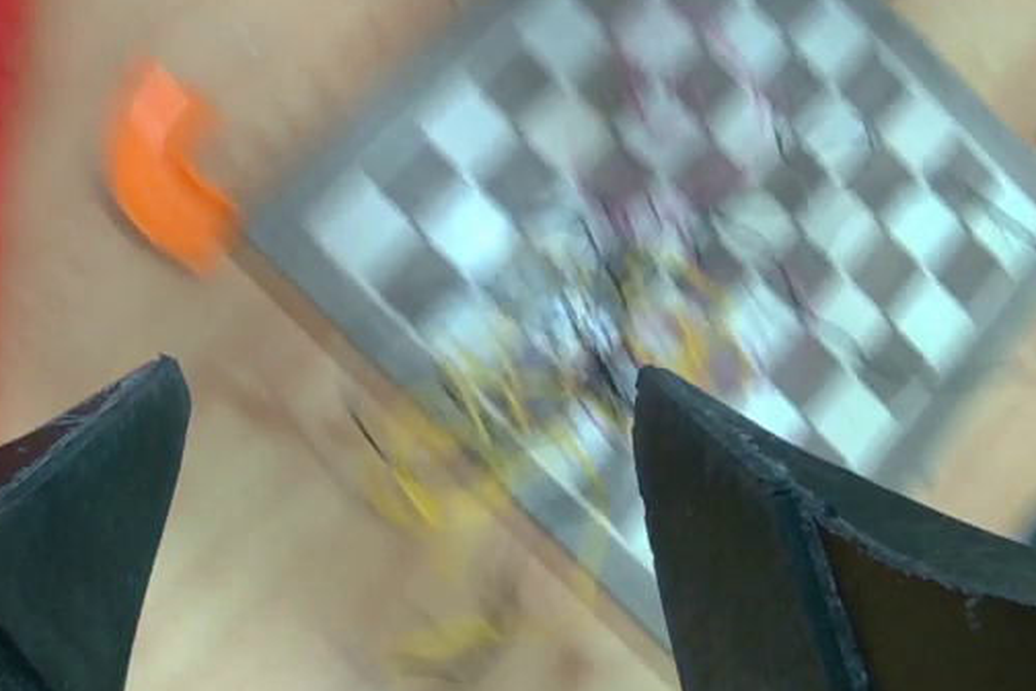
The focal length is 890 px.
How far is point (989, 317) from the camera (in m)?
0.403
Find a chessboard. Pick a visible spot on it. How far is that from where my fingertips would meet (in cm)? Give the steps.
Where the fingertips would meet: at (404, 382), depth ≈ 14.9 cm
Chessboard: at (689, 68), depth ≈ 39.2 cm
Forward = object depth - fingertip depth = 39.2 - 14.9 = 24.3 cm
Right of the fingertips ≈ 12.4 cm
Down from the fingertips ≈ -11.0 cm
Straight-line distance = √(forward² + right² + down²) = √(24.3² + 12.4² + (-11.0)²) = 29.4 cm
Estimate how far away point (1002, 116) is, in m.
0.445
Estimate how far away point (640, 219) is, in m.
0.380
